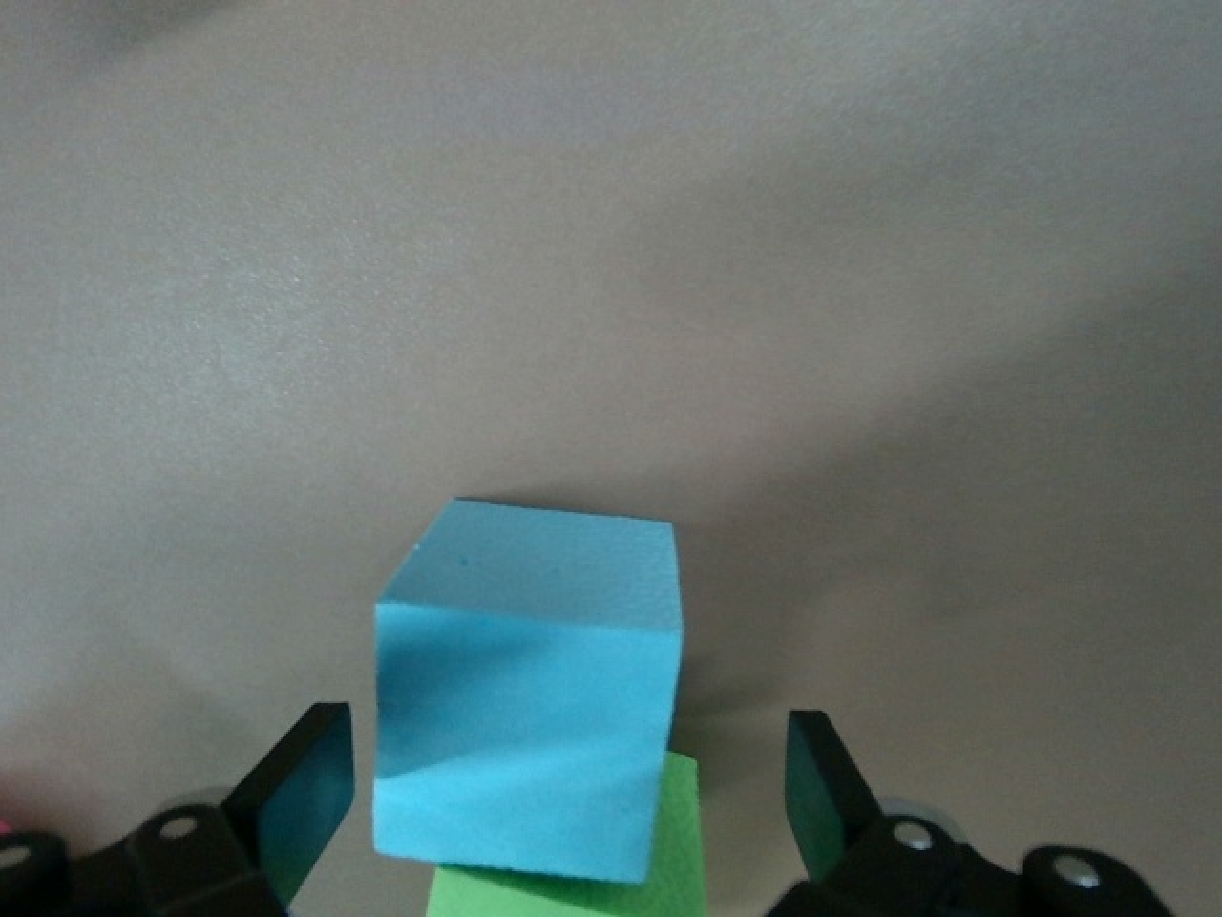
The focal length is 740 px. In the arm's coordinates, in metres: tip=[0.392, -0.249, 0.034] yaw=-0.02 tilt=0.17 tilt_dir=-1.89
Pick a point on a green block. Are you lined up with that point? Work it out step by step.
Green block: at (573, 889)
Going straight down, the gripper lands at: (570, 746)
Offset right in the image ≈ 0.002 m
Offset up in the image ≈ -0.027 m
Image right, in the arm's axes = (cos(yaw), sin(yaw)) = (cos(-0.02), sin(-0.02)) = (1.000, -0.020)
Image up, in the arm's axes = (-sin(yaw), cos(yaw)) = (0.020, 1.000)
Move = offset right · image right + offset up · image up = 0.002 · (1.000, -0.020) + (-0.027) · (0.020, 1.000) = (0.001, -0.027) m
Goal = tip + move = (0.392, -0.249) + (0.001, -0.027) = (0.393, -0.276) m
Length of the move = √(0.001² + (-0.027)²) = 0.027 m
Lined up (within 0.02 m)? 0.027 ≥ 0.02, so no
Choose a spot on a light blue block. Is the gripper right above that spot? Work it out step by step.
Light blue block: at (529, 688)
Going straight down, the gripper lands at: (570, 746)
Offset right in the image ≈ -0.004 m
Offset up in the image ≈ 0.025 m
Image right, in the arm's axes = (cos(yaw), sin(yaw)) = (cos(-0.02), sin(-0.02)) = (1.000, -0.020)
Image up, in the arm's axes = (-sin(yaw), cos(yaw)) = (0.020, 1.000)
Move = offset right · image right + offset up · image up = -0.004 · (1.000, -0.020) + 0.025 · (0.020, 1.000) = (-0.004, 0.025) m
Goal = tip + move = (0.392, -0.249) + (-0.004, 0.025) = (0.388, -0.224) m
Length of the move = √((-0.004)² + 0.025²) = 0.025 m
Lined up (within 0.02 m)? 0.025 ≥ 0.02, so no
